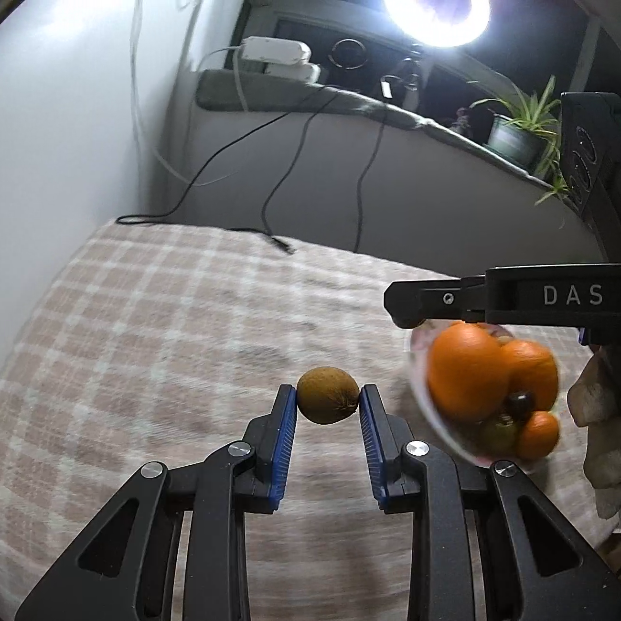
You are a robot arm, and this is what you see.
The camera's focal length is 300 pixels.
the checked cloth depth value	7.6 inches
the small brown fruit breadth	1.0 inches
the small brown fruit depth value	4.5 inches
